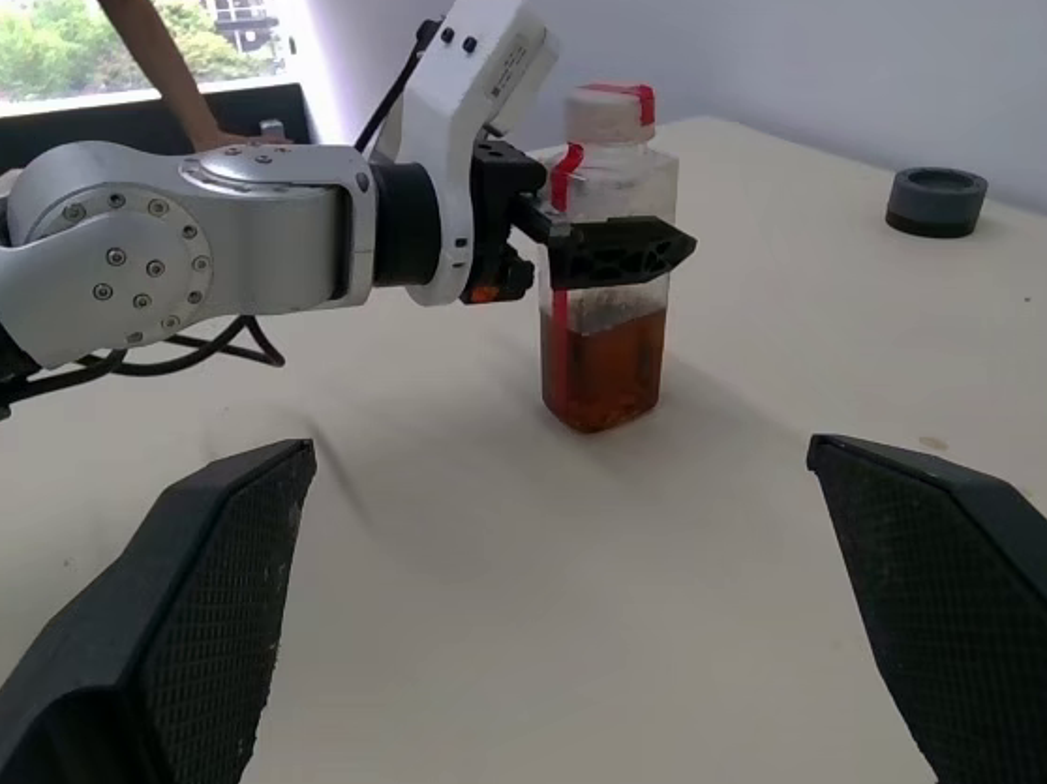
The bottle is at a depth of 13 in.
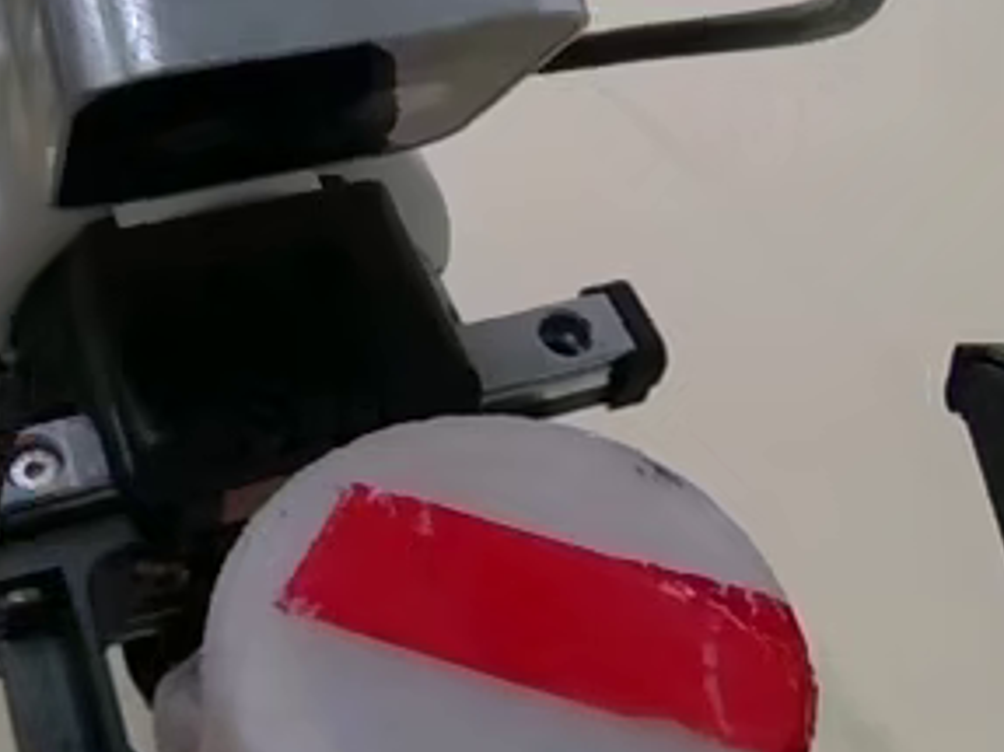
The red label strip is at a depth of 3 in.
